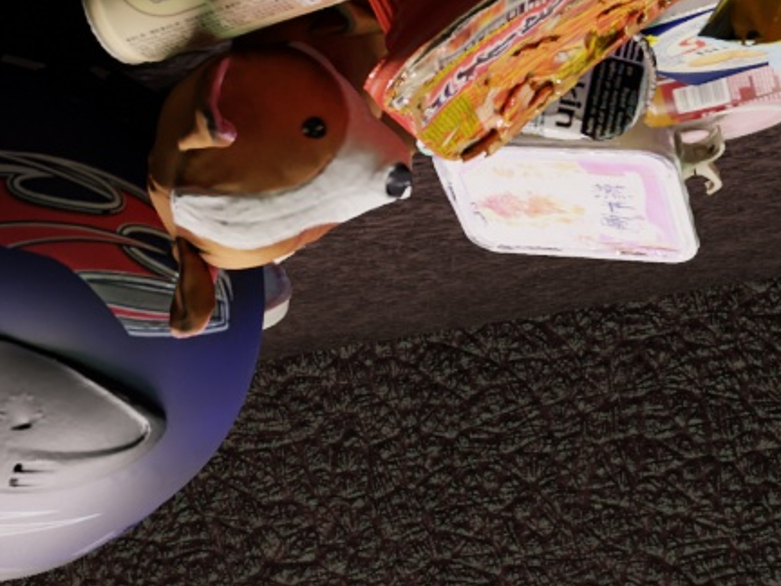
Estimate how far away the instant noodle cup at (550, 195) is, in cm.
118.3
